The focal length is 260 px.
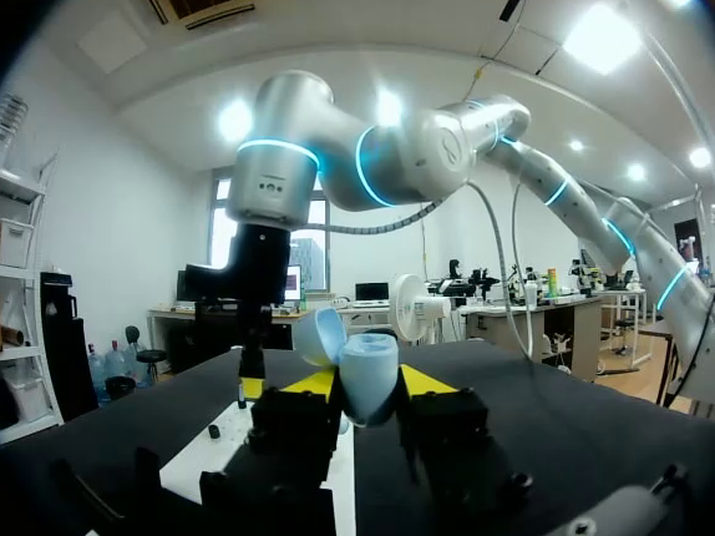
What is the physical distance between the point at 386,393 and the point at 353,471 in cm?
12.9

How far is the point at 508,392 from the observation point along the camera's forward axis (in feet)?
0.94

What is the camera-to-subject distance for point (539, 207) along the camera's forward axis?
8.955ft

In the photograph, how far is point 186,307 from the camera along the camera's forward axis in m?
2.17

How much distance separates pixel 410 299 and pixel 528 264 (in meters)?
2.36

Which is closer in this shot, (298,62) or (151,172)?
(298,62)

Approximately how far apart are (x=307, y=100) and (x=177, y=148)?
2.90m

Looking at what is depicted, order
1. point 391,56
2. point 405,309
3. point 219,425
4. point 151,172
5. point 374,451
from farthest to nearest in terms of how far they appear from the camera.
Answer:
point 151,172 → point 391,56 → point 405,309 → point 219,425 → point 374,451

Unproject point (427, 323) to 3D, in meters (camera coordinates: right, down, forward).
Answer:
(0.320, 0.253, 1.148)

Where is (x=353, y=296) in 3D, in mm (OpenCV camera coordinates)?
(-47, 299, 2797)

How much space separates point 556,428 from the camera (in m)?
0.17

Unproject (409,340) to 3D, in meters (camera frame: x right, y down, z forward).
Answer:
(0.237, 0.337, 1.163)

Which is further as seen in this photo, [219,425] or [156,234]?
[156,234]

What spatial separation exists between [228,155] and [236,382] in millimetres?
2883

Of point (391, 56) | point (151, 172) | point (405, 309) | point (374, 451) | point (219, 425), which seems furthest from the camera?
point (151, 172)

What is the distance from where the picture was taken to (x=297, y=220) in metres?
0.26

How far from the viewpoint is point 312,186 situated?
0.907 feet

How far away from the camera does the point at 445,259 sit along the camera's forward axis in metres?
2.74

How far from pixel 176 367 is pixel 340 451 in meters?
2.81

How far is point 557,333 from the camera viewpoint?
1.42m

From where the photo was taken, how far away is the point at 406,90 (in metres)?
1.72

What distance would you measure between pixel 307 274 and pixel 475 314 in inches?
76.30
